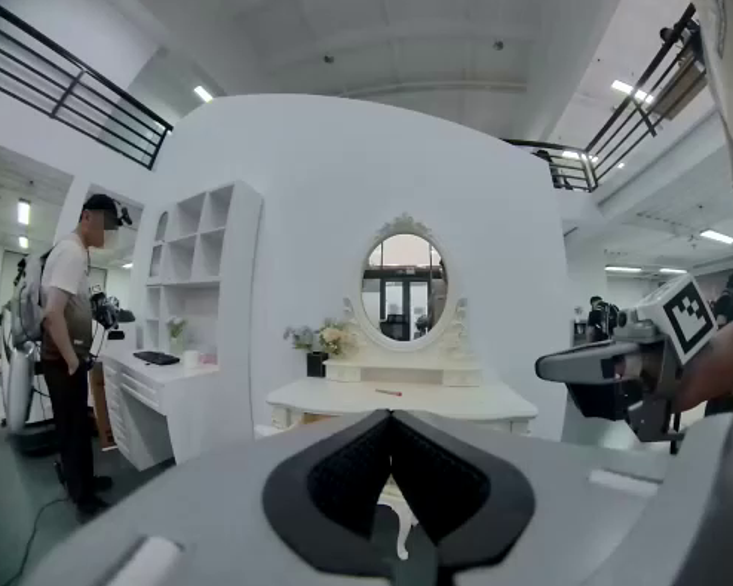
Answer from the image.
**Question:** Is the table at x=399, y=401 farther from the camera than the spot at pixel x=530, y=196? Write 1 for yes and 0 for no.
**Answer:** 0

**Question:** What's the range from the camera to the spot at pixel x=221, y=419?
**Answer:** About 112.4 centimetres

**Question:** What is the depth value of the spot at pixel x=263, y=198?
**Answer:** About 155.1 centimetres

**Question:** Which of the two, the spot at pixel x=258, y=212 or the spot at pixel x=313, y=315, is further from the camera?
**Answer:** The spot at pixel x=258, y=212

